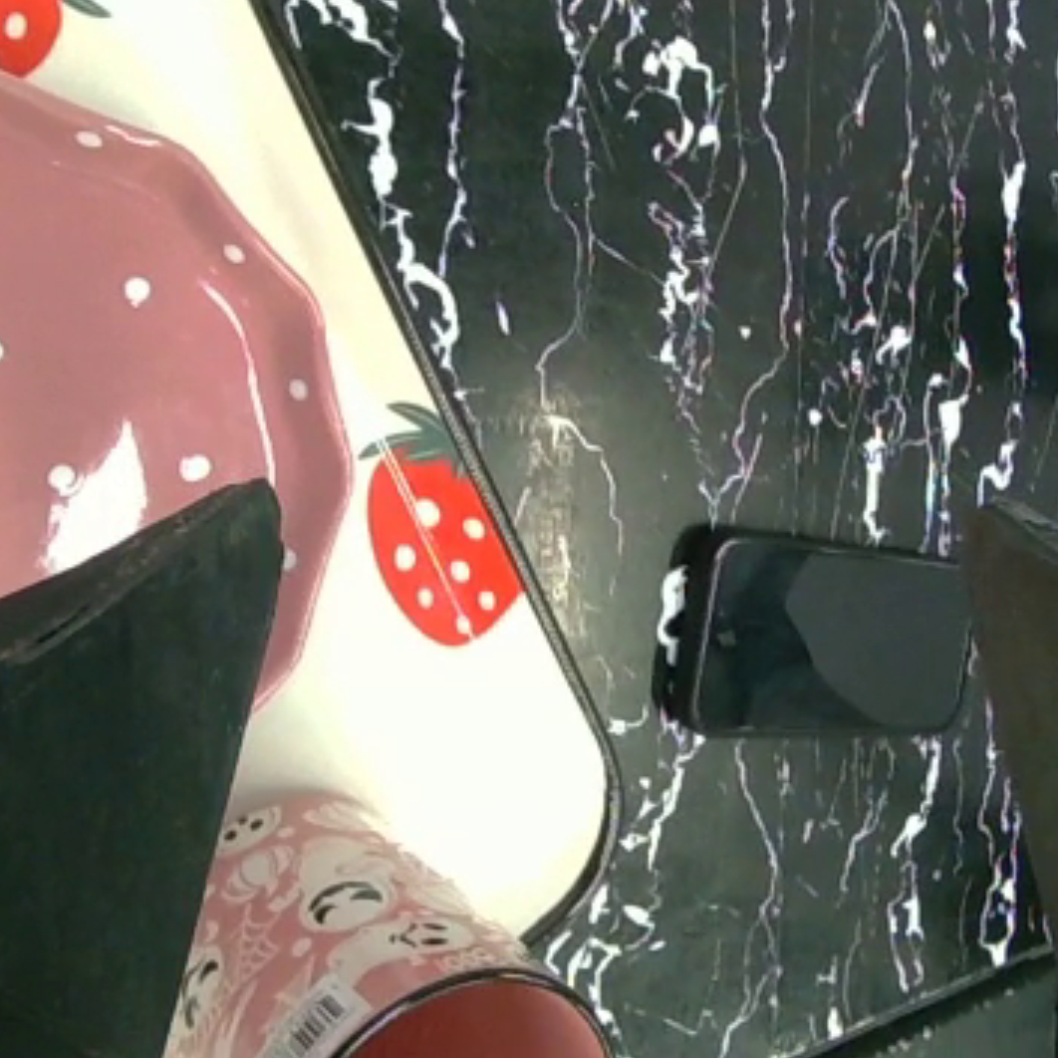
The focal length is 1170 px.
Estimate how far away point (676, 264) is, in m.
0.420
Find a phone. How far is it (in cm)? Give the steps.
Location: (805, 638)
Edge pixels: (815, 542), (815, 733)
Apparent size = 733 - 542 = 191 px
Real size ≈ 7.4 cm
Depth = focal length · real size / apparent size = 1170 · 7.4 / 191 = 45.3 cm
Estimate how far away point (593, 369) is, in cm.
40.1
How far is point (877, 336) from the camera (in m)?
0.479
